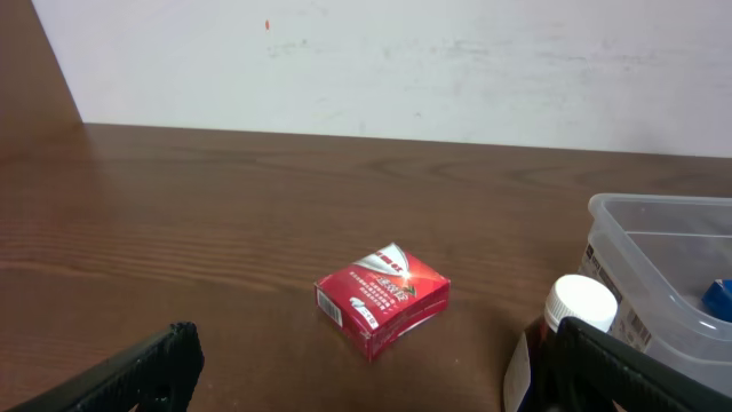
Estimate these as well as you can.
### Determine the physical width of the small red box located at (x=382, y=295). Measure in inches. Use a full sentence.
The estimated width of the small red box located at (x=382, y=295) is 3.4 inches.

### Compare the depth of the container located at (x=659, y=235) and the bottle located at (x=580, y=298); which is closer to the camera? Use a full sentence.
Looking at the container located at (x=659, y=235) and the bottle located at (x=580, y=298), what sits nearer the lens is the bottle.

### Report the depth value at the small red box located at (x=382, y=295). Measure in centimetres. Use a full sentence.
In this image, the depth of the small red box located at (x=382, y=295) is roughly 28.0 centimetres.

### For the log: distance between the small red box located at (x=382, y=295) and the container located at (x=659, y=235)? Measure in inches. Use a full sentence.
A straight line from the small red box located at (x=382, y=295) to the container located at (x=659, y=235) would be 9.1 inches long.

